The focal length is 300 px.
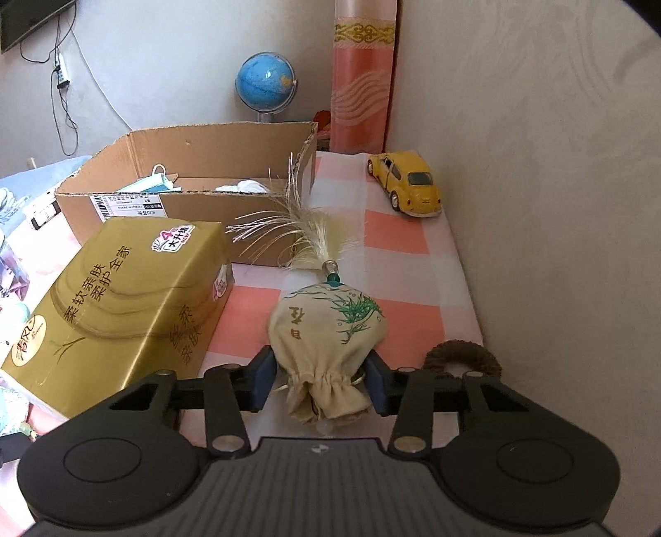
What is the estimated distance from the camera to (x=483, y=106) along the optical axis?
19.5 cm

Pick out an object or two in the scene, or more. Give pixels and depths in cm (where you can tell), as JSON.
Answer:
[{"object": "white cloth", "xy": [244, 187]}, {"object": "gold tissue pack", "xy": [120, 298], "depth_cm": 12.4}, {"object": "beige drawstring sachet", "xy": [326, 335], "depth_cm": 13.2}, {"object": "yellow toy car", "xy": [407, 184], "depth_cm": 27.0}, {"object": "pale straw tassel", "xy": [289, 227], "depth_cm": 20.0}, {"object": "open cardboard box", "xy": [186, 207], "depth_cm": 19.0}]

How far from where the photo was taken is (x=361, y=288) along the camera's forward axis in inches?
8.46

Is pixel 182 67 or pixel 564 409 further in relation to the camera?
pixel 182 67

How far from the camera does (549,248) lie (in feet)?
0.415

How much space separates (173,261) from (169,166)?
23.0 centimetres

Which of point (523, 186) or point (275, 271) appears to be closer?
point (523, 186)

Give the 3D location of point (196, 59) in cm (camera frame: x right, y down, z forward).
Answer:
(-48.5, -87.5, 89.6)

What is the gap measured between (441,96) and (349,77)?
413mm

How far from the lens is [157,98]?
100.6 centimetres

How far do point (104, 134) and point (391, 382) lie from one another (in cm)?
166.8

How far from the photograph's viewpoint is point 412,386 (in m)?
0.085

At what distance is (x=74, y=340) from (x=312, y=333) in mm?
112

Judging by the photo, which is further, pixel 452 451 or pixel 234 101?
pixel 234 101

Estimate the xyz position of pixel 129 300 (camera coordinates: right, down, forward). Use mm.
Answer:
(-89, 8, 124)

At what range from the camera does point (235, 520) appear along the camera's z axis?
3.5cm

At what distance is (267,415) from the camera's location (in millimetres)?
147

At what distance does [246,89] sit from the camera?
0.834m
